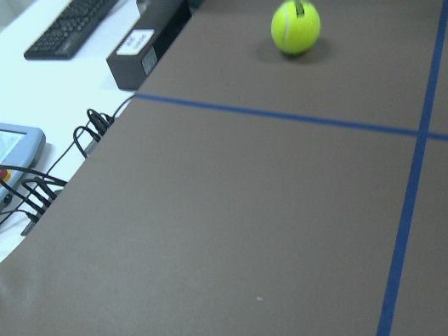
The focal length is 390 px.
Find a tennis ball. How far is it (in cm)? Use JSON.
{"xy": [295, 21], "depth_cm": 54.3}
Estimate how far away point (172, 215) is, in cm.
45.1
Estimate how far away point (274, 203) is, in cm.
43.1
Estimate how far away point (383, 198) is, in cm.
40.4
